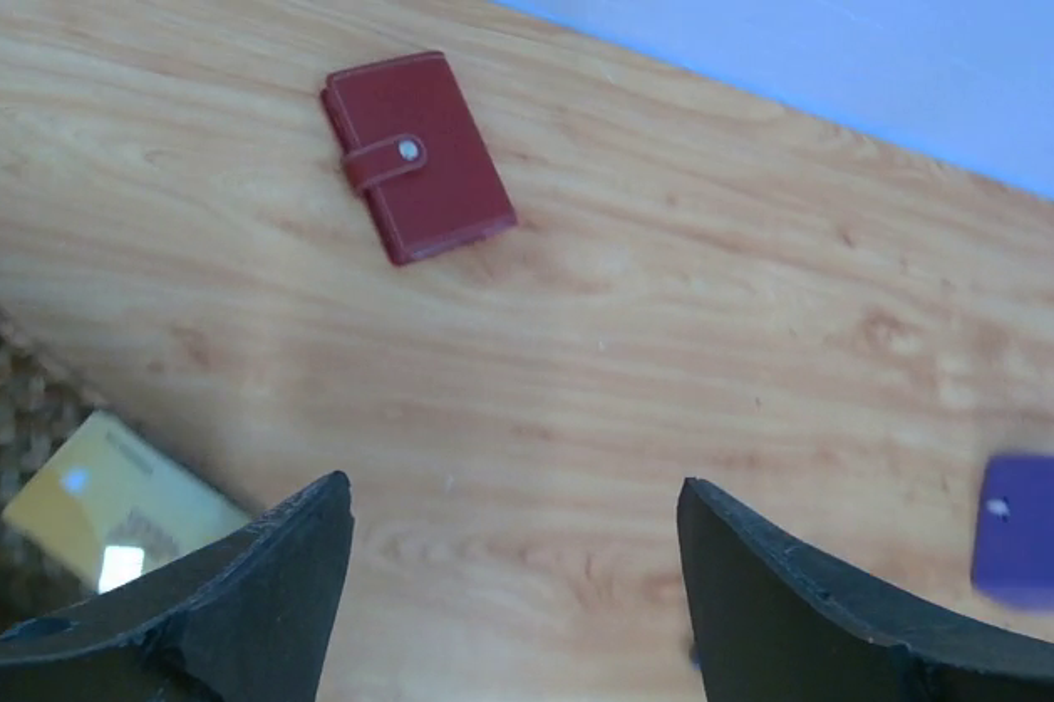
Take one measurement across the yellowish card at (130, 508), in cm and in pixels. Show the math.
True size ≈ 5.8 cm
Endpoints: (77, 577), (168, 460)
Apparent size = sqrt((168 - 77)^2 + (577 - 460)^2) = 148 px
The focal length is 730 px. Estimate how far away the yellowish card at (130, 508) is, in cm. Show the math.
Distance = focal length * true size / apparent size = 730 * 5.8 / 148 = 28.6 cm
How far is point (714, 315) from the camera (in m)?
0.472
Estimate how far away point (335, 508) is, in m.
0.139
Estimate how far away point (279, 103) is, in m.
0.385
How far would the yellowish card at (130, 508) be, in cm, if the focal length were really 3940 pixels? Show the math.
Distance = focal length * true size / apparent size = 3940 * 5.8 / 148 = 154.4 cm
